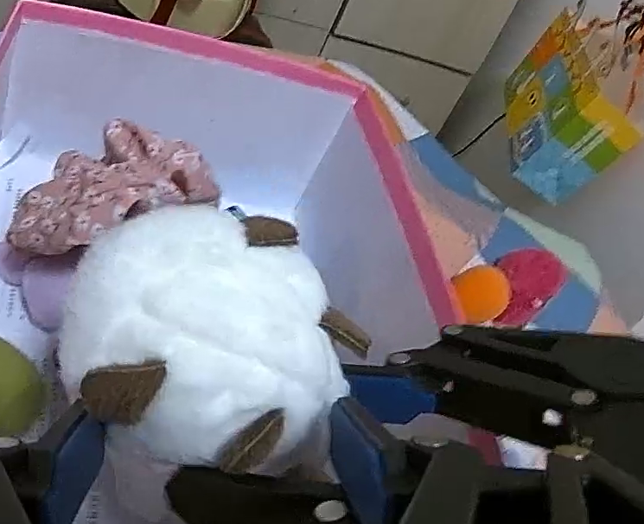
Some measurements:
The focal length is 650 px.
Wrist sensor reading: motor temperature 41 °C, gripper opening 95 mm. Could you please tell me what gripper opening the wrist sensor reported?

The reported gripper opening was 95 mm.

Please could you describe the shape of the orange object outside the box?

The orange object is round.

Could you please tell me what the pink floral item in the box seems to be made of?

Fabric

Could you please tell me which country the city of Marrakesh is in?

Morocco

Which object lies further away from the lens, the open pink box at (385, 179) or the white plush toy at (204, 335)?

open pink box

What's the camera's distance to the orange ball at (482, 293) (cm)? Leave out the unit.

44.2

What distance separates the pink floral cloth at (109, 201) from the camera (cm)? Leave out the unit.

25.0

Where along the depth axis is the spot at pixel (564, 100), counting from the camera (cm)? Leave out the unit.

90.0

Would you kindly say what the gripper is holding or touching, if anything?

The gripper is holding a fluffy white object with brown patches.

